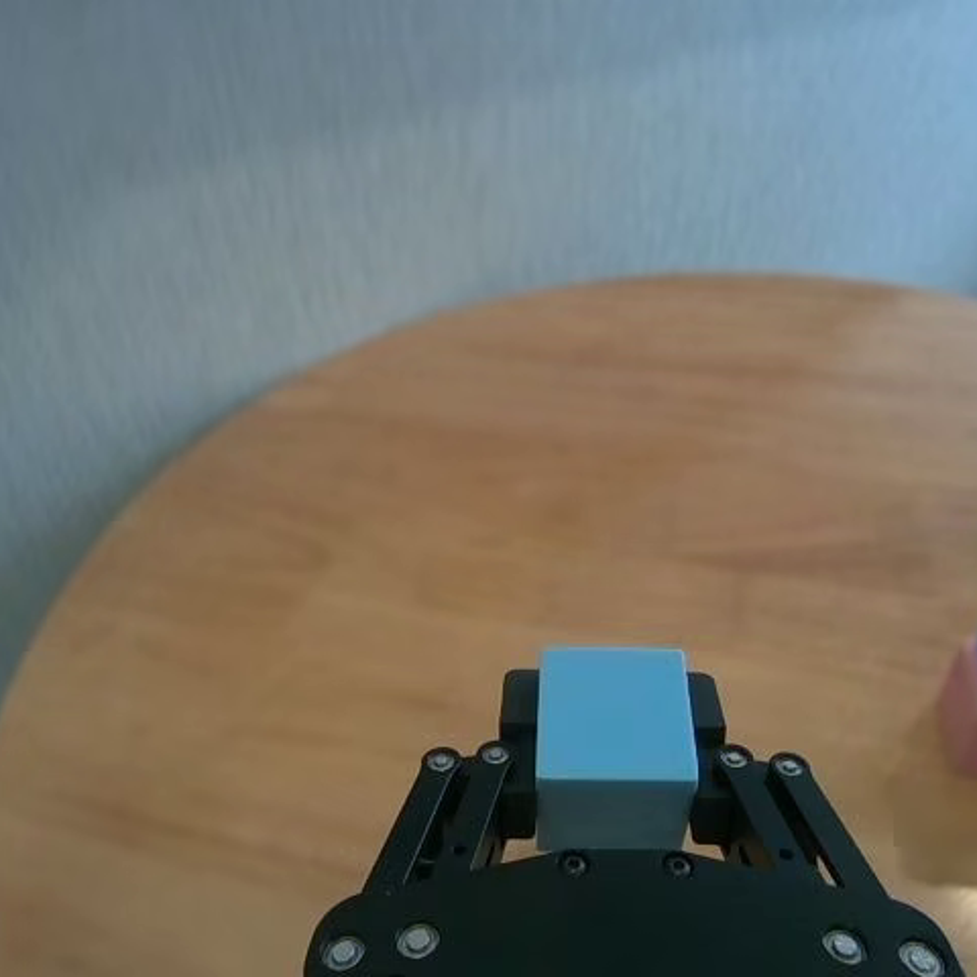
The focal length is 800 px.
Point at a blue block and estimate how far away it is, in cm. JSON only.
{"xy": [615, 727], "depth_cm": 14.7}
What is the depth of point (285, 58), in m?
0.391
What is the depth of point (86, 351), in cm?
37.7
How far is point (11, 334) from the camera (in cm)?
35.1
